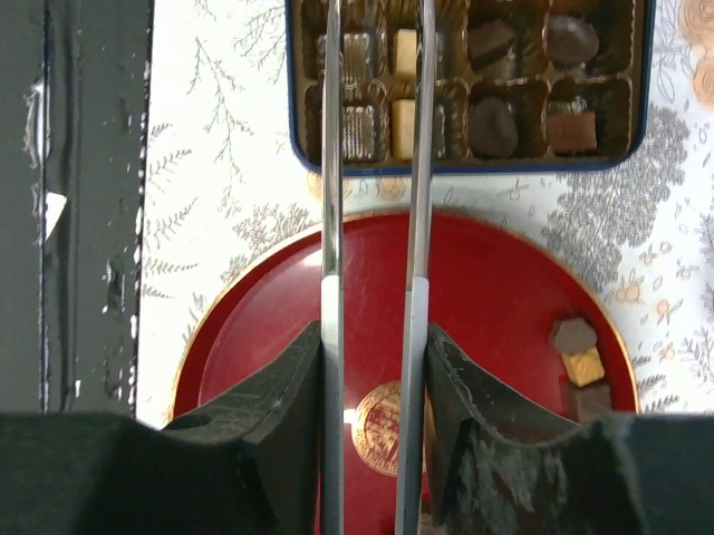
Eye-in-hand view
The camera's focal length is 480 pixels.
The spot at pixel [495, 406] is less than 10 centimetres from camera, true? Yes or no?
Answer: Yes
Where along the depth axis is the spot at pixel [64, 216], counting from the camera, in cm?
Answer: 31.3 centimetres
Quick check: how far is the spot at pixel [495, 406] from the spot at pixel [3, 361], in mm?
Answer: 360 millimetres
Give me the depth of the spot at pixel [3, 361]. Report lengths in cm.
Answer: 32.8 centimetres
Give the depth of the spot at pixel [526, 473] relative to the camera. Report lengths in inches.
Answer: 1.9 inches
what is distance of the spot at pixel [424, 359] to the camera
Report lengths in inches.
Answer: 5.0 inches
